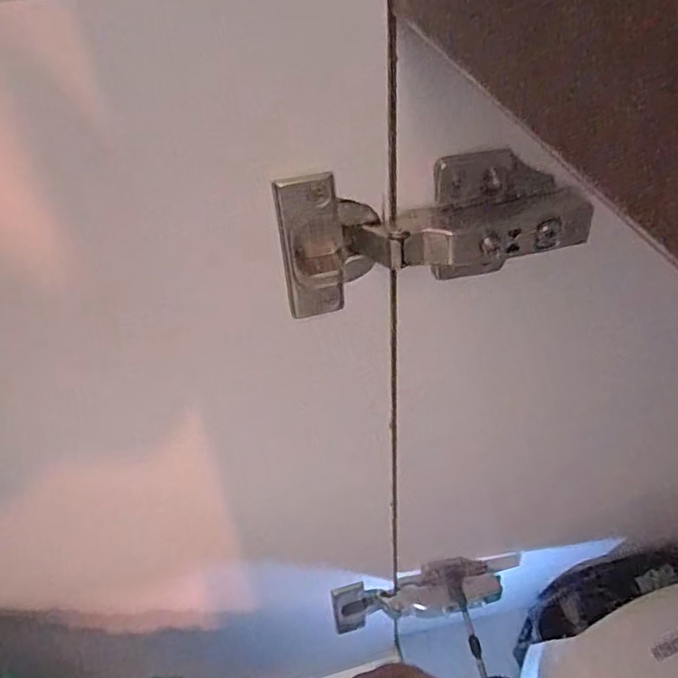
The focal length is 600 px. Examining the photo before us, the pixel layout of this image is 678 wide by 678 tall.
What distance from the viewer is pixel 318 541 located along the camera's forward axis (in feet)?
1.265

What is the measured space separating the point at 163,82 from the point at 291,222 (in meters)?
0.063

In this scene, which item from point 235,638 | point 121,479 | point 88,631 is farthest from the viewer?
point 235,638

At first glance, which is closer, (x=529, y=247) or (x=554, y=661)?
(x=529, y=247)

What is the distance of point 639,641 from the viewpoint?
1.240 feet

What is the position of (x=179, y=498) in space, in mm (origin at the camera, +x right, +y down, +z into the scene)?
(-86, 86, 329)

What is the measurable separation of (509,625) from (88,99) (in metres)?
0.453

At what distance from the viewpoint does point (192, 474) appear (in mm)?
322

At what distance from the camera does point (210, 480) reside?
33.0cm

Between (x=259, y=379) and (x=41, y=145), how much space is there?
148 mm

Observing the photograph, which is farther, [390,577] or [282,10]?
[390,577]

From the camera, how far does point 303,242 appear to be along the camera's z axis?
0.759 ft

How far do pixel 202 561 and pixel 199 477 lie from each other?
0.067m

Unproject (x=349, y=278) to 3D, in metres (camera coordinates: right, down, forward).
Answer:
(0.004, -0.025, 0.249)

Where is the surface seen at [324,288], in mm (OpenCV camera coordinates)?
(-6, -20, 246)

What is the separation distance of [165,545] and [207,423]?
8.7 centimetres

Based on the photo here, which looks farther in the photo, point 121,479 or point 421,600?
point 421,600

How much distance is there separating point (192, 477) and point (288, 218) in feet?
0.542

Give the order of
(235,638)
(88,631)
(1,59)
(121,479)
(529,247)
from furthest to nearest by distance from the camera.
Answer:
1. (235,638)
2. (88,631)
3. (121,479)
4. (529,247)
5. (1,59)

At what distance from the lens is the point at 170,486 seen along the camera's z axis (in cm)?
32.2

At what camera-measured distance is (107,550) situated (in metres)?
0.331

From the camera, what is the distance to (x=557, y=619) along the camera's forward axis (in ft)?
1.483

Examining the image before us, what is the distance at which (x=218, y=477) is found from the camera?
331mm
